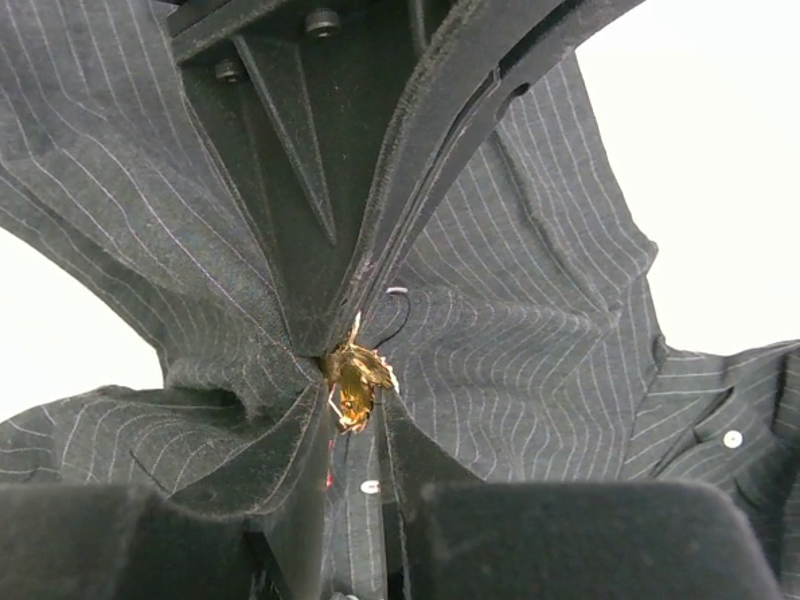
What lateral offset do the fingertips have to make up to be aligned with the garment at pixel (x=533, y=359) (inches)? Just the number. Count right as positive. 4.2
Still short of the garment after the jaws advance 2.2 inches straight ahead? yes
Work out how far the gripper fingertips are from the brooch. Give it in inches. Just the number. 0.4
